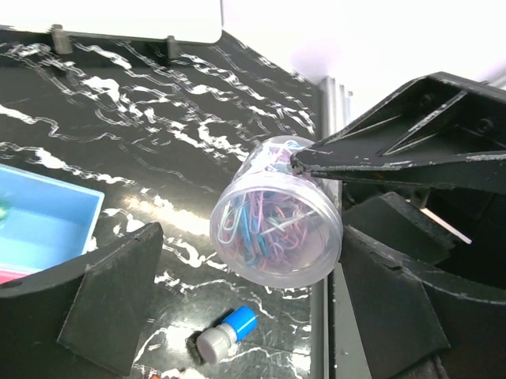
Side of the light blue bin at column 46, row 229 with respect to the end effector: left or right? left
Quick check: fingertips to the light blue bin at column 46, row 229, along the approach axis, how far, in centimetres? 7.6
